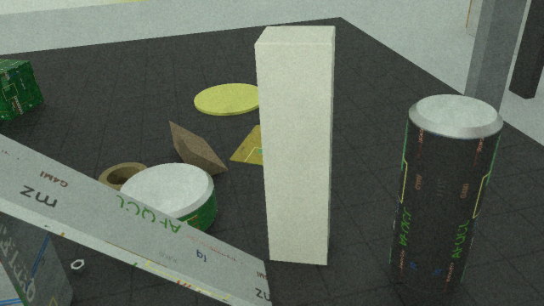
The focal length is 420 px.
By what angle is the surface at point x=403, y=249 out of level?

90 degrees.

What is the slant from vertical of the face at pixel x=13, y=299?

0 degrees.

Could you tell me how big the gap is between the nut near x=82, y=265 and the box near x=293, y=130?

14.8 cm.

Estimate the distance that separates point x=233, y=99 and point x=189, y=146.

18.2 cm.

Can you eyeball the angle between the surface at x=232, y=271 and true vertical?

48 degrees.

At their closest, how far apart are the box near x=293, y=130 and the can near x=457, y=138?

4.7 cm.

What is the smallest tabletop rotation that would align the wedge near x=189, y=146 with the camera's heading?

25 degrees.

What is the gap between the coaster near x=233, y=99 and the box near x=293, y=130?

23.6 cm.

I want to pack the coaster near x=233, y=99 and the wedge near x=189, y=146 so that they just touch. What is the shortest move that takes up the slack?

6.4 cm.

